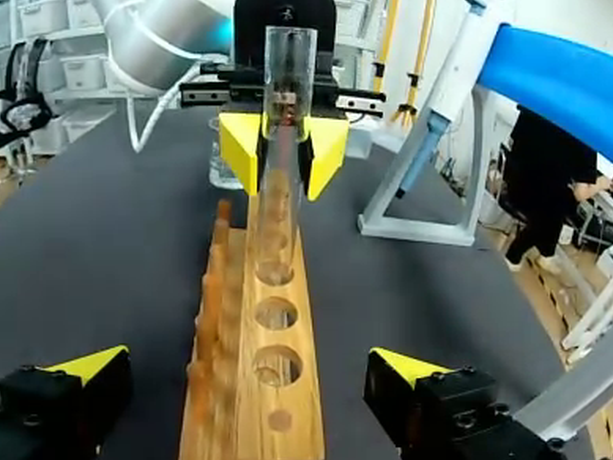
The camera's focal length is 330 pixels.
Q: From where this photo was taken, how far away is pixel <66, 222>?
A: 12.1 inches
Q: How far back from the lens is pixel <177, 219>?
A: 13.7 inches
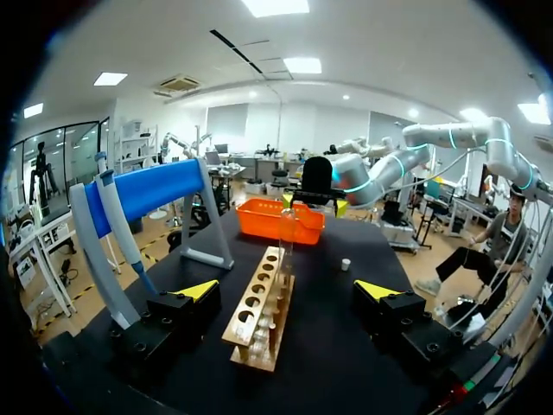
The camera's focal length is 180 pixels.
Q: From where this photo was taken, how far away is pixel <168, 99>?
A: 140.4 inches
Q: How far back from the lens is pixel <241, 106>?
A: 198.6 inches
